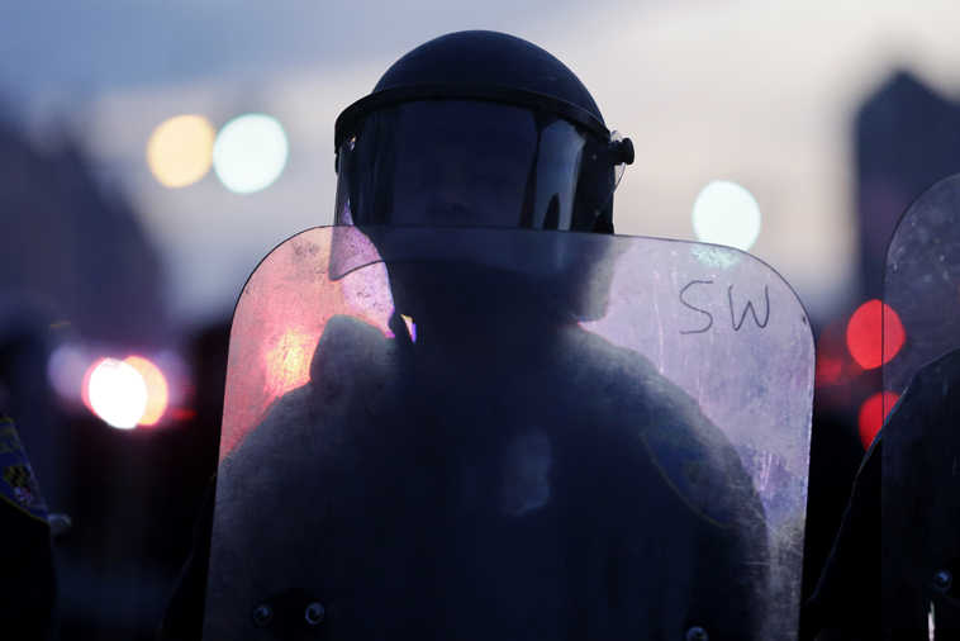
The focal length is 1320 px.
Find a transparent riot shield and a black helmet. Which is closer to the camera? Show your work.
Transparent riot shield: at (513, 440), depth ≈ 107.8 cm
Black helmet: at (476, 142), depth ≈ 141.8 cm
Depths: 107.8 < 141.8
Answer: transparent riot shield
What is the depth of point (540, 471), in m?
1.071
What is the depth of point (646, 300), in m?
1.090
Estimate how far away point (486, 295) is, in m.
1.116
